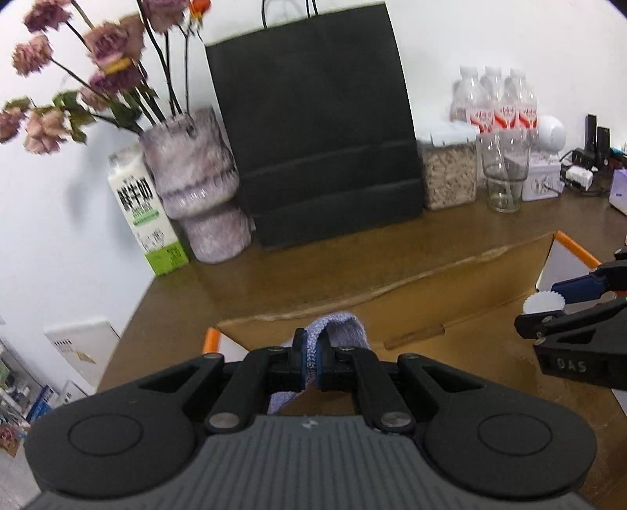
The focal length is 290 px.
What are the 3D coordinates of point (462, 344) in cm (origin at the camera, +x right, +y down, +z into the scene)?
(13.6, 7.4, 23.3)

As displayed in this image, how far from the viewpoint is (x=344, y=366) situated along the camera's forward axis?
0.331 ft

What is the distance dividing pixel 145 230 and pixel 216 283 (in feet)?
0.557

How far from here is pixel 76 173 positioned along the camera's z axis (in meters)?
0.474

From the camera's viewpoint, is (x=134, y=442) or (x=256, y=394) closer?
(x=134, y=442)

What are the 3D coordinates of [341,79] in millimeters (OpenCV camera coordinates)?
(40, -242, 332)

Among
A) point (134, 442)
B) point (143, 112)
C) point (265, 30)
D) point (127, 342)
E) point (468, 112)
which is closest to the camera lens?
point (134, 442)

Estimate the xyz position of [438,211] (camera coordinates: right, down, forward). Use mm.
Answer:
(206, -82, 440)

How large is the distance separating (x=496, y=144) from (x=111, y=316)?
3.315 feet

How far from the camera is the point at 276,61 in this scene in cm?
32.1

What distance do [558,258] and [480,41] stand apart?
0.446 meters

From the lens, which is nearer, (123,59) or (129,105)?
(123,59)

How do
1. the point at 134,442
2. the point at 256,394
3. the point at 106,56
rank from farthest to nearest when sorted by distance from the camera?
the point at 106,56 > the point at 256,394 > the point at 134,442

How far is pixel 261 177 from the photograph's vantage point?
403 mm

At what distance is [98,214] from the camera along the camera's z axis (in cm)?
53.2

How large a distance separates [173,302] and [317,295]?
226mm

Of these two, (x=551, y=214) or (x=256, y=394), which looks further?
(x=551, y=214)

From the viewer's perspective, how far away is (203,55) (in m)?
0.378

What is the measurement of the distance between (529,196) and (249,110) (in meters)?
0.476

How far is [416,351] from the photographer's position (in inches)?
9.57

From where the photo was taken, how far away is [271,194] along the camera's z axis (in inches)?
16.41

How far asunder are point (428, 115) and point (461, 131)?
11.2cm

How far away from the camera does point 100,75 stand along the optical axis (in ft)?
0.710
